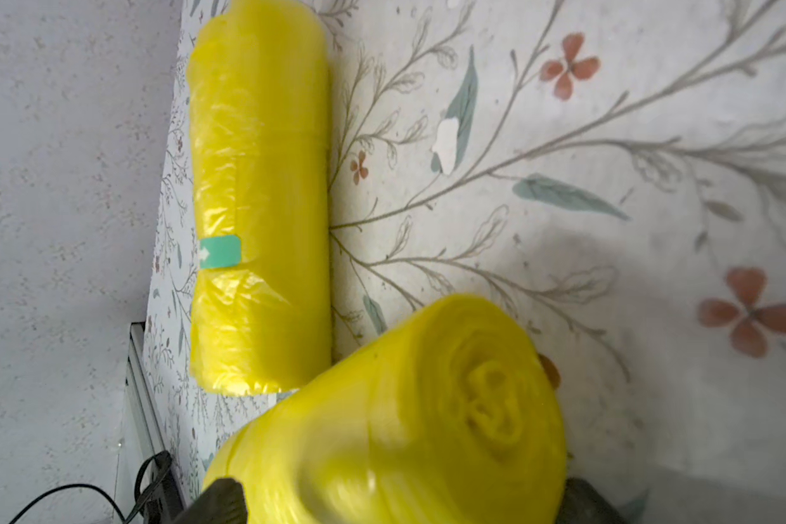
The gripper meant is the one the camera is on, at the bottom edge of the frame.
**Question:** If you want to line up with the yellow trash-bag roll at pixel <257, 68>, is it a left or a right move?
**Answer:** Left.

**Question:** How far must the end effector travel sideways and vertically to aim directly at the teal sticker at pixel <219, 248>?
**Answer:** Left 2.5 in, up 1.0 in.

**Question:** How far in front of the tool tip does the teal sticker at pixel <219, 248> sit along the gripper's axis, ignoring sideways offset?
**Answer:** 2.8 in.

**Question:** In this camera frame, is the yellow trash-bag roll at pixel <257, 68> above or below where the gripper is pointing, i.e. should it move up or down?
**Answer:** Up.

